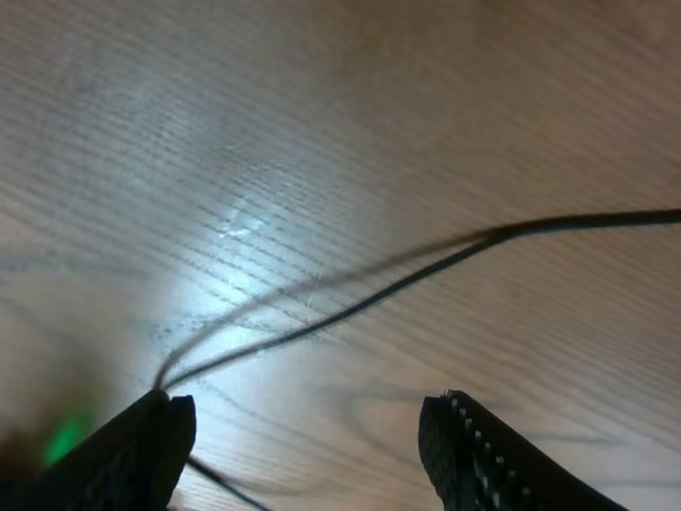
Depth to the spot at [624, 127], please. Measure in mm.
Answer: 194mm
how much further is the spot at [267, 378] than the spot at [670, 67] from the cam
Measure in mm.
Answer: 72mm
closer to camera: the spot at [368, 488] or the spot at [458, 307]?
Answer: the spot at [458, 307]
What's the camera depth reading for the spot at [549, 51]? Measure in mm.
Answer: 177mm
